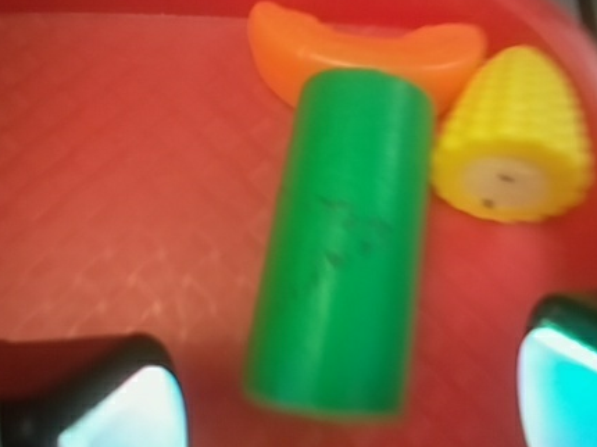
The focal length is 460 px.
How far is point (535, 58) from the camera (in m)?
0.110
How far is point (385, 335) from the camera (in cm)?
8.0
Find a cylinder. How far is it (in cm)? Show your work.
Position in the image: (343, 242)
Edges: (319, 415), (368, 71)
Size in the image = √((368 − 319)² + (415 − 71)²) = 347 px
True size ≈ 6.7 cm
Distance from the camera = focal length × true size / size in the image = 460 × 6.7 / 347 = 8.9 cm
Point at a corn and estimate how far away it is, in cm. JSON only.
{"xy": [517, 135], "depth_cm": 9.0}
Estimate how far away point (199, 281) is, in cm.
9.9
